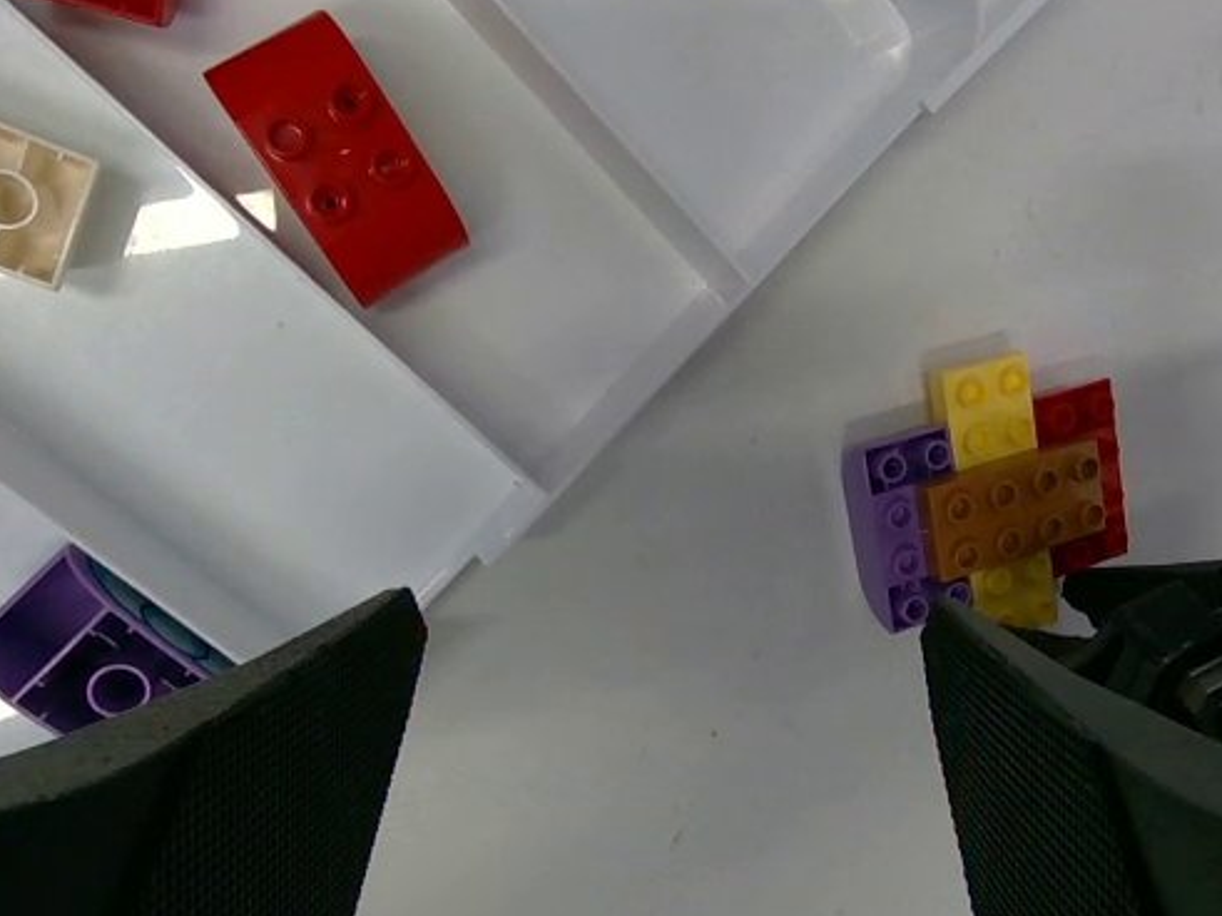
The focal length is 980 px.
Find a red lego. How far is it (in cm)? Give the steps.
Location: (302, 95)
Opposite edges: (285, 193), (399, 117)
Apparent span = sqrt((399 - 285)**2 + (193 - 117)**2) = 137 px
True span ~ 3.1 cm
Depth = focal length * true span / apparent span = 980 * 3.1 / 137 = 22.2 cm
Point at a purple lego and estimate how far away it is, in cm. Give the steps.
Location: (75, 650)
Opposite edges: (45, 725), (142, 596)
Apparent span = sqrt((142 - 45)**2 + (725 - 596)**2) = 161 px
True span ~ 3.6 cm
Depth = focal length * true span / apparent span = 980 * 3.6 / 161 = 21.9 cm
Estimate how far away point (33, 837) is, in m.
0.066
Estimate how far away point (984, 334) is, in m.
0.327
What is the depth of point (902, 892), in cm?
35.8
